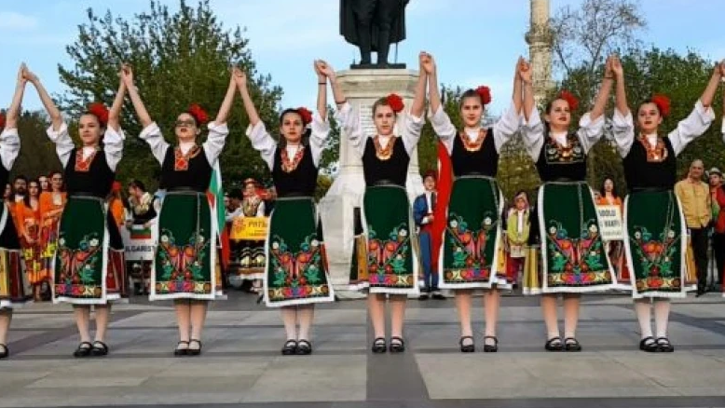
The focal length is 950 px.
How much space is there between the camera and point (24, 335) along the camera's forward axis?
31.7ft

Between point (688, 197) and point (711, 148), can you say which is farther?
point (711, 148)

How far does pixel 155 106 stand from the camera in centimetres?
3683

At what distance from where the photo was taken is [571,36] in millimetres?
36239

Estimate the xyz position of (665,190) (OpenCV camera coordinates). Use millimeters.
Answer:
(2435, -109, 7522)

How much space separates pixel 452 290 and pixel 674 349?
1869 mm

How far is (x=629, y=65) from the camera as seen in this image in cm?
3974

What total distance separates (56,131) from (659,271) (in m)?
4.96

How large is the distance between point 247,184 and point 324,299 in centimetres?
919

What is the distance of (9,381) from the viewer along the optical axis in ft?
21.4

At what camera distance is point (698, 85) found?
1740 inches

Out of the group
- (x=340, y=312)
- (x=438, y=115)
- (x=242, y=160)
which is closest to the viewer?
(x=438, y=115)

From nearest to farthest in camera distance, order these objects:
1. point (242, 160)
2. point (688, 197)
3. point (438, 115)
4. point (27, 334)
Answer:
point (438, 115)
point (27, 334)
point (688, 197)
point (242, 160)

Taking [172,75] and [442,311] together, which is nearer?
[442,311]

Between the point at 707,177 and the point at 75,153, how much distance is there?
10762mm

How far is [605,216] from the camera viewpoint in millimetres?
10899

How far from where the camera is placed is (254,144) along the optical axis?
7.59m

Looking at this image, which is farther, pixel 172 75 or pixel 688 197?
pixel 172 75

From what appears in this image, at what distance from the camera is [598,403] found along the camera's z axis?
523cm

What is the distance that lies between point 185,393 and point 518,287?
474 inches

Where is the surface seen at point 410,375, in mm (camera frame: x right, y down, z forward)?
(327, 1170, 6391)

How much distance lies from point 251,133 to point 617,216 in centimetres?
582

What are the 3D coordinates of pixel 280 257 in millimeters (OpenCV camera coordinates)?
(-662, 436, 7699)
